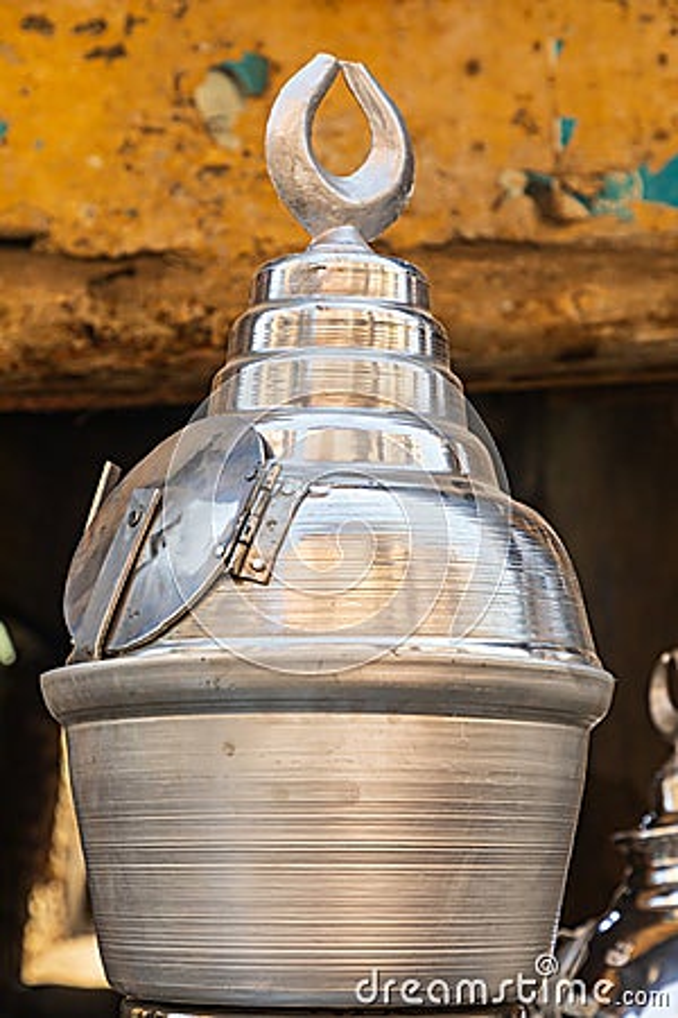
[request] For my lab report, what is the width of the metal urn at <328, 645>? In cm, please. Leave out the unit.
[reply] 29.6
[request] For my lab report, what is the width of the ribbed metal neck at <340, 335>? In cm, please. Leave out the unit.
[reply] 13.0
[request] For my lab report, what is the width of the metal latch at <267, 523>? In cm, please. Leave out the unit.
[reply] 2.4
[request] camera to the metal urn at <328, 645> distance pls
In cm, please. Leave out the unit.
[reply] 153.6
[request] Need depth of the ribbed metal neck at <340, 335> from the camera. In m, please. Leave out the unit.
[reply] 1.698
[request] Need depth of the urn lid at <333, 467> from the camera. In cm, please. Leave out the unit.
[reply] 161.6
